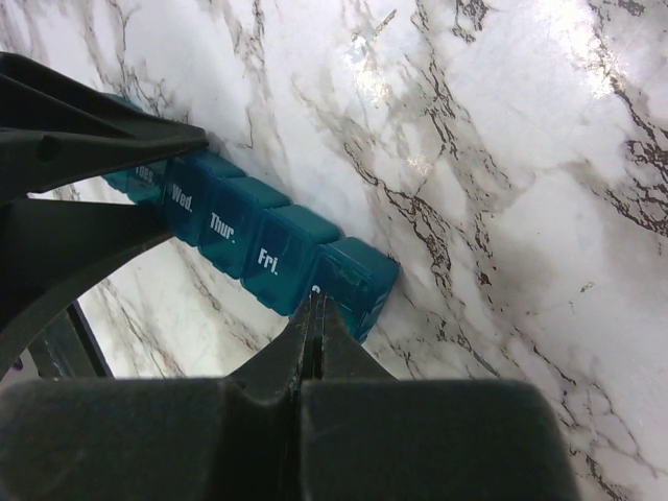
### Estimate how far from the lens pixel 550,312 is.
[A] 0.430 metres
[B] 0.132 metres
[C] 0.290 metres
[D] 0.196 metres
B

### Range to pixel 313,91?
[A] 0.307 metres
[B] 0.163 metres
B

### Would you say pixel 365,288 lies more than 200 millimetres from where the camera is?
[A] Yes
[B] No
B

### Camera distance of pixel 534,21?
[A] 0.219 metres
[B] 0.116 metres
B

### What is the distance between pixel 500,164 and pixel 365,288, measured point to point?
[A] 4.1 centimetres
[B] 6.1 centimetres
B

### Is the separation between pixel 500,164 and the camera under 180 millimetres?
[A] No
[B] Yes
B

